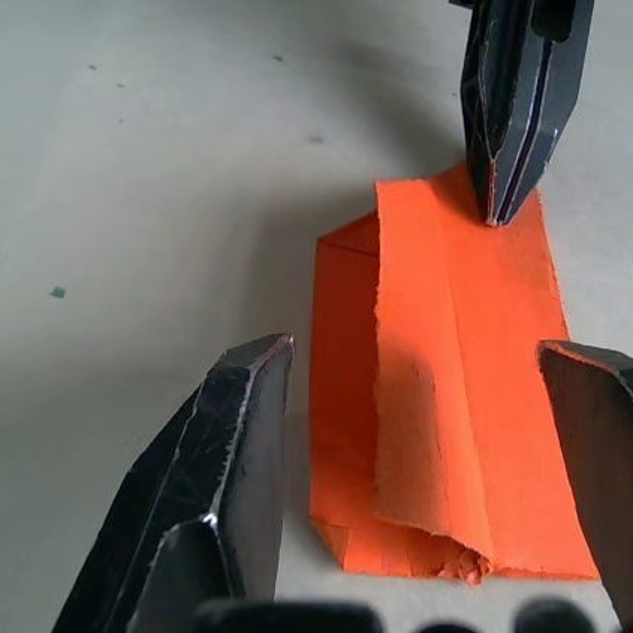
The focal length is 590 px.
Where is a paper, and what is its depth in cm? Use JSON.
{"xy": [437, 469], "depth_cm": 12.0}
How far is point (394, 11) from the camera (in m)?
0.221
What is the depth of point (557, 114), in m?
0.165
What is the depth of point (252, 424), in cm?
7.4
